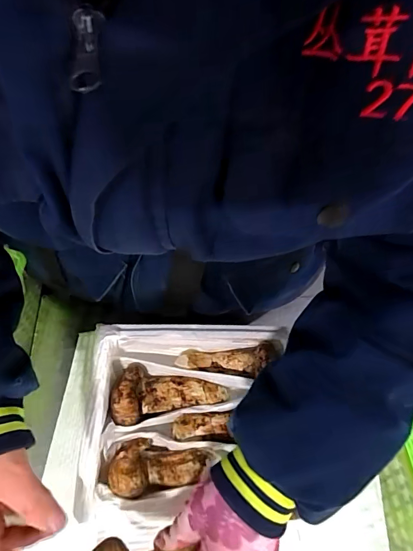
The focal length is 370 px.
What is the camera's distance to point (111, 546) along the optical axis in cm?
29.1

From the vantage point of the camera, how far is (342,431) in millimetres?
245

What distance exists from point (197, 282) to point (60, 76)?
0.261 m

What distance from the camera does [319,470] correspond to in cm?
24.3

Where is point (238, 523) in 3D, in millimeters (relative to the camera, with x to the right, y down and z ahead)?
(23, 175, 263)

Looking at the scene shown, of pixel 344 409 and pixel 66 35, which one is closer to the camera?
pixel 66 35

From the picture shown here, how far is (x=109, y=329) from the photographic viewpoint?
1.368 feet

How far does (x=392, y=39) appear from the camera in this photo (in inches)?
5.07

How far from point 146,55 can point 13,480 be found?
0.961 ft

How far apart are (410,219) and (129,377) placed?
313 millimetres

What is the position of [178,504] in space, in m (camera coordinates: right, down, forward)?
(-0.027, 0.222, 0.361)

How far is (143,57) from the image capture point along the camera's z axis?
0.398 ft

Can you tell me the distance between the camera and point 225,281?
386 millimetres

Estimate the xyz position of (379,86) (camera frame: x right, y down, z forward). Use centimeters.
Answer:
(6.5, -7.1, 13.9)

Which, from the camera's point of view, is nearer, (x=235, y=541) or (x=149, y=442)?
(x=235, y=541)

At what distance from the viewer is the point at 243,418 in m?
0.285

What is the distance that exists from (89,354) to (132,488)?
0.203m

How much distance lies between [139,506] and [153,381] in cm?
11.8

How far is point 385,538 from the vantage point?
0.453 metres

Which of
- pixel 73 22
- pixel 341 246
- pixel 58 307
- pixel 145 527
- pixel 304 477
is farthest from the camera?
pixel 58 307

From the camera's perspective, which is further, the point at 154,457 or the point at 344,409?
the point at 154,457

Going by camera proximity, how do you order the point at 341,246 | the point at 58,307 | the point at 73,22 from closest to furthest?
1. the point at 73,22
2. the point at 341,246
3. the point at 58,307

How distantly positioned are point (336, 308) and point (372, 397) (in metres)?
0.069
